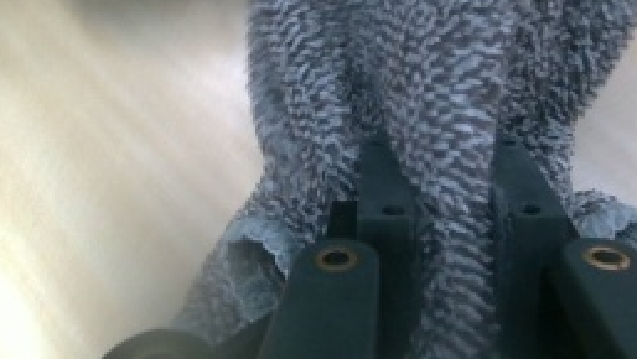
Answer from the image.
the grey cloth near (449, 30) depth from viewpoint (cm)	7.7
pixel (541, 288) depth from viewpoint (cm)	7.2
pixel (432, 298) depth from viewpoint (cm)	8.0
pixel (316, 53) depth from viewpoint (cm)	8.9
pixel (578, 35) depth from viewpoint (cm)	8.2
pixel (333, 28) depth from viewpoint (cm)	9.0
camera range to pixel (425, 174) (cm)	7.9
